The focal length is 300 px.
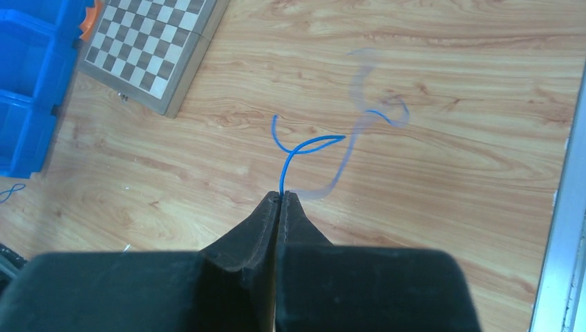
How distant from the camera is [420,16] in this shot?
0.358m

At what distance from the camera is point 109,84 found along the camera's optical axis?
54.7 centimetres

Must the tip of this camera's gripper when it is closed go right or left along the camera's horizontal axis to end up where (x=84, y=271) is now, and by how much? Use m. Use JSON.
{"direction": "left", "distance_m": 0.017}

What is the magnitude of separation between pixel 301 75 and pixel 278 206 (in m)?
0.326

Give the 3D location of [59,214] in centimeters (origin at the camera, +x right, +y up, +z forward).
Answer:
(-46.4, -10.1, 58.9)

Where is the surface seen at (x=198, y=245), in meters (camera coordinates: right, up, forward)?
(-0.136, -0.120, 0.440)

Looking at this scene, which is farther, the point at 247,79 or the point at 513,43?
the point at 247,79

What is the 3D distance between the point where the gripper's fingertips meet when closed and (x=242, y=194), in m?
0.281

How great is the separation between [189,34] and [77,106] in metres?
0.331

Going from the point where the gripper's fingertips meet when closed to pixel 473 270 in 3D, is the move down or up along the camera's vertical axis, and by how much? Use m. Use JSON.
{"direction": "down", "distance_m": 0.089}

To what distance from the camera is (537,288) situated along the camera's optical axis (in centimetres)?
27.6

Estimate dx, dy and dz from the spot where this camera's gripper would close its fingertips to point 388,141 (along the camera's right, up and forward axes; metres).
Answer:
(0.122, 0.045, 0.202)

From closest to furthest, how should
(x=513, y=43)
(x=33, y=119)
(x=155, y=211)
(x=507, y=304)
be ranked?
(x=507, y=304) < (x=513, y=43) < (x=155, y=211) < (x=33, y=119)

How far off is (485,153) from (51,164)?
2.570 feet

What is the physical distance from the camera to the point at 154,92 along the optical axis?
1.617 feet

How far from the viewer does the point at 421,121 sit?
339 millimetres

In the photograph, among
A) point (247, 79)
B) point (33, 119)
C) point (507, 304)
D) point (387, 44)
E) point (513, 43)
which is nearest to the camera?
point (507, 304)

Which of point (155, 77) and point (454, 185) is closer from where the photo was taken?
point (454, 185)

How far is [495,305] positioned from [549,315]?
0.134 ft

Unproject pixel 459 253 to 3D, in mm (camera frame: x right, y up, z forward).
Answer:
(176, -92, 305)

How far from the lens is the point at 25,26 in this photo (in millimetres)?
577

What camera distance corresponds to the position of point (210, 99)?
1.552ft

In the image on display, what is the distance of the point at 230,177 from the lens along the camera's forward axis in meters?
0.435

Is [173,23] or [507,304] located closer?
[507,304]

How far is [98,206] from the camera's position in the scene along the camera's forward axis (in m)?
0.546

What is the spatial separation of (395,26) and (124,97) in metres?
0.488

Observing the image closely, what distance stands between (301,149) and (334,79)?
3.98 inches
